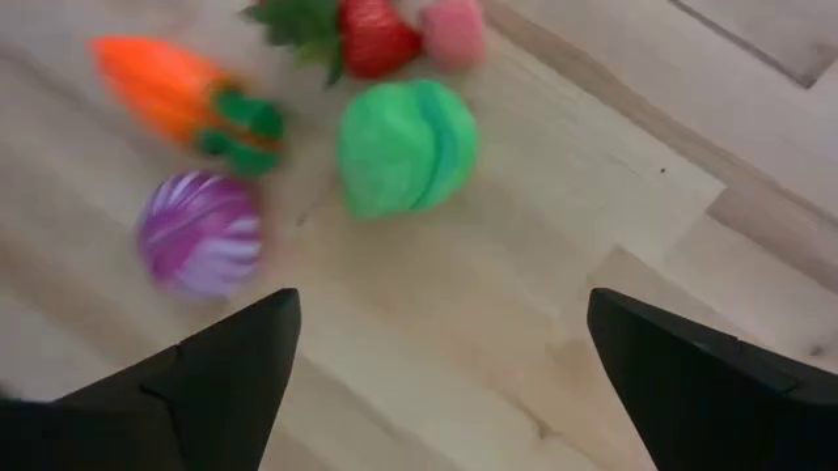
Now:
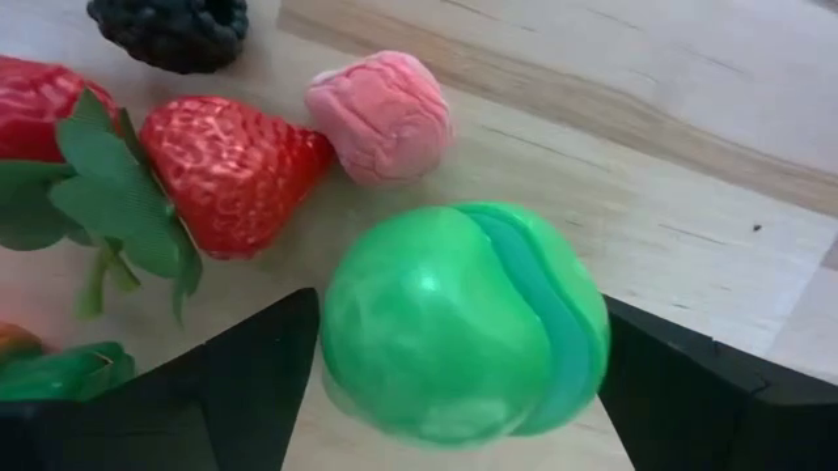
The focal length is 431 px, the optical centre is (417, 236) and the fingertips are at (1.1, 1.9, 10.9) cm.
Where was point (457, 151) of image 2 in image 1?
[489, 67]
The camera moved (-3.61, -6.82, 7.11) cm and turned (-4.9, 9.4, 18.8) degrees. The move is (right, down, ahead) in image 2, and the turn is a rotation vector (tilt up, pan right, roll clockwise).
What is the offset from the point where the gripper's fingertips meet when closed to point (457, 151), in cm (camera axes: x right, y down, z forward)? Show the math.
Same point in image 1: (489, 67)
Lens distortion: small
Corrected for the turn = (489, 67) rotated by (4.9, -9.4, -18.8) degrees = (354, 21)
Shift in y = 21 − 151 = -130 px
Pixels from centre = 21 − 236 = -215 px
Depth = (focal length × move down − pixels from centre × move ahead) ÷ shift = (431 × (-6.82) − (-215) × 7.11) ÷ (-130) = (-2939.42 − (-1528.65)) ÷ (-130) = -1410.77 ÷ (-130) = 10.9 cm
Right of the camera = (x − centre x) × depth ÷ focal length = (457 − 417) × 10.9 ÷ 431 = 1.0 cm
Down from the camera = (y − centre y) × depth ÷ focal length = (151 − 236) × 10.9 ÷ 431 = -2.1 cm
Offset = (right, down, depth) − fingertips = (1.0, -2.1, 10.9) − (1.1, 1.9, 10.9) = (-0.1, -4.0, 0.0) cm
Between the fingers? no
